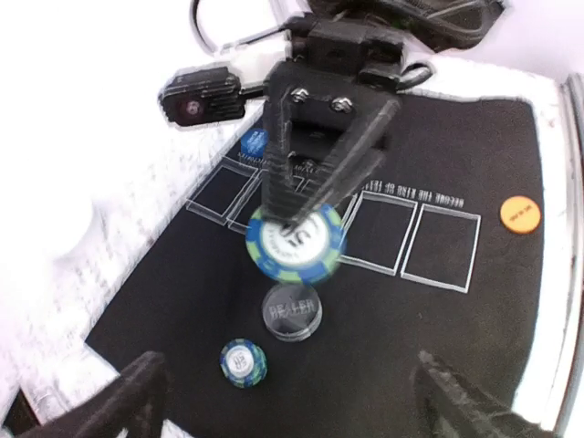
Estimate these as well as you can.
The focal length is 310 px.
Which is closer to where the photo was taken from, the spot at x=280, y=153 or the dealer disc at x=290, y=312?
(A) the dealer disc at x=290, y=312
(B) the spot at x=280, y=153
B
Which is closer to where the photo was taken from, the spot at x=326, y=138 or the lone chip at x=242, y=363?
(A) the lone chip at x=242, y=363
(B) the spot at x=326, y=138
B
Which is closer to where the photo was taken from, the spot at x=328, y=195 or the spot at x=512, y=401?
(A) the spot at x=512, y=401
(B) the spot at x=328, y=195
B
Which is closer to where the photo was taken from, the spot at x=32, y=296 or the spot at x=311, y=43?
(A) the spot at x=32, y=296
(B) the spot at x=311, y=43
B
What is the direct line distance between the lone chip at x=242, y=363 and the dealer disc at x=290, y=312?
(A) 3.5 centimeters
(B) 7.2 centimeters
B
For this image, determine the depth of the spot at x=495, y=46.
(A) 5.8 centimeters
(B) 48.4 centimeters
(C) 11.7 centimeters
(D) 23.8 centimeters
B
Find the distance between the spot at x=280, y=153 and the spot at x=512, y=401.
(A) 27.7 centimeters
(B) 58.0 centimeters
A
